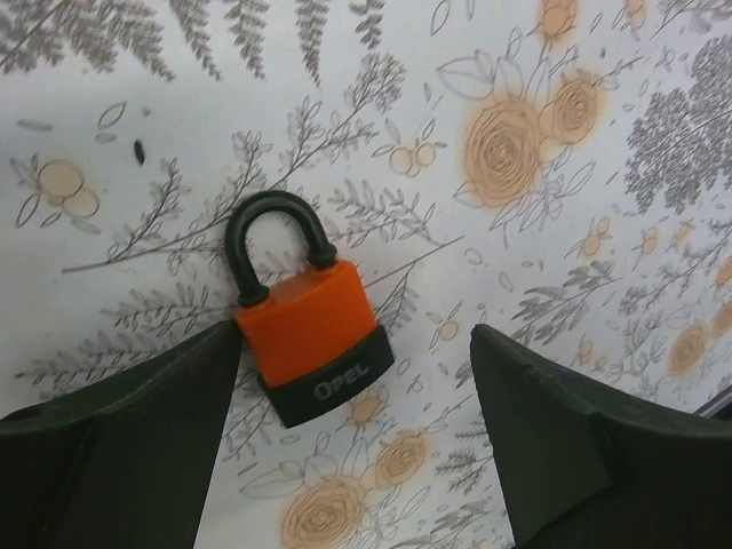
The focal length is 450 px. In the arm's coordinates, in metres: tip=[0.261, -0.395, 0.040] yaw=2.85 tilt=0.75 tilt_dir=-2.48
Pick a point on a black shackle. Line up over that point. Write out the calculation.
Black shackle: at (268, 200)
Going straight down, the gripper lands at: (352, 332)
Gap right in the image ≈ -0.021 m
Gap up in the image ≈ 0.043 m
Image right, in the arm's axes = (cos(yaw), sin(yaw)) = (cos(2.85), sin(2.85)) = (-0.958, 0.287)
Image up, in the arm's axes = (-sin(yaw), cos(yaw)) = (-0.287, -0.958)
Move = gap right × image right + gap up × image up = -0.021 × (-0.958, 0.287) + 0.043 × (-0.287, -0.958) = (0.008, -0.047) m
Goal = tip + move = (0.261, -0.395) + (0.008, -0.047) = (0.269, -0.442) m
Distance to move = √(0.008² + (-0.047)²) = 0.048 m
Lined up before the move (within 0.02 m)? 0.048 ≥ 0.02, so no
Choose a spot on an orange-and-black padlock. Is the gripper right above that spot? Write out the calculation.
Orange-and-black padlock: at (318, 345)
Going straight down, the gripper lands at: (352, 332)
Gap right in the image ≈ -0.013 m
Gap up in the image ≈ -0.001 m
Image right, in the arm's axes = (cos(yaw), sin(yaw)) = (cos(2.85), sin(2.85)) = (-0.958, 0.287)
Image up, in the arm's axes = (-sin(yaw), cos(yaw)) = (-0.287, -0.958)
Move = gap right × image right + gap up × image up = -0.013 × (-0.958, 0.287) + (-0.001) × (-0.287, -0.958) = (0.013, -0.003) m
Goal = tip + move = (0.261, -0.395) + (0.013, -0.003) = (0.274, -0.398) m
Distance to move = √(0.013² + (-0.003)²) = 0.013 m
Lined up (within 0.02 m)? 0.013 < 0.02, so yes
